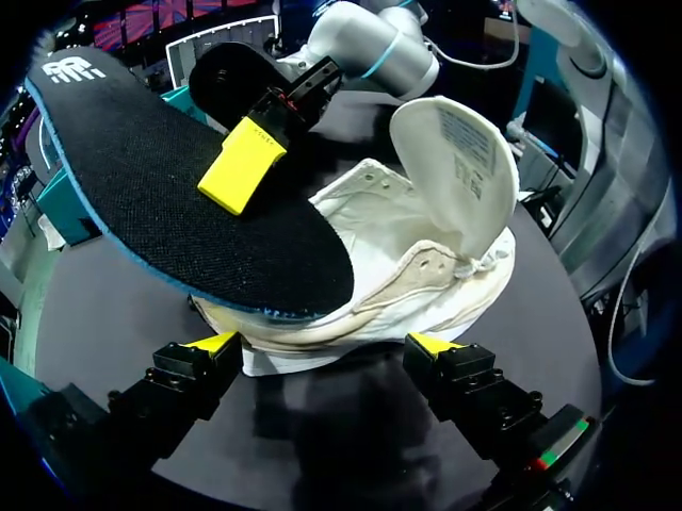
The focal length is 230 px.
<question>Taking depth into account, what's the distance between the insole at 182,203 and point 333,217?</question>
<answer>10.1 centimetres</answer>
<question>How far is the insole at 182,203 from me, looking through this camera?</question>
<answer>6.3 centimetres</answer>
<question>Please tell me whether point 451,307 or point 466,132 is farther from the camera.</question>
<answer>Point 451,307</answer>
<question>camera to point 286,384 distance pls</question>
<answer>15.2 centimetres</answer>
<question>What distance separates point 333,217 from the camera?</question>
<answer>15.0 centimetres</answer>
<question>What is the depth value of point 509,295?</question>
<answer>19.8 centimetres</answer>
<question>Taking 7 centimetres as the threshold, is point 302,121 beyond it from the camera?</question>
<answer>Yes</answer>
